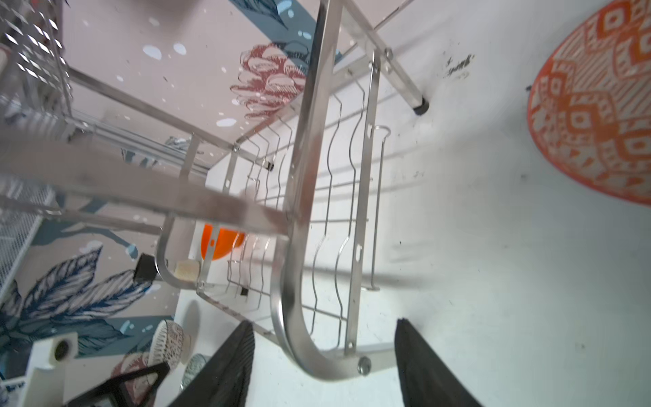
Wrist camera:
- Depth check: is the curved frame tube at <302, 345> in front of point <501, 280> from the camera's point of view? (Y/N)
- Y
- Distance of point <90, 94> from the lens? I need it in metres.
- 0.566 m
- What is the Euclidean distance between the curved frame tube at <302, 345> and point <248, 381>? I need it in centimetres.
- 3.1 cm
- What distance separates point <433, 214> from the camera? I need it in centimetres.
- 21.8 cm
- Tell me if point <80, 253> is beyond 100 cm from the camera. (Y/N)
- N
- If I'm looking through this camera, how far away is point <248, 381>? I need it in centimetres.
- 8.8 cm
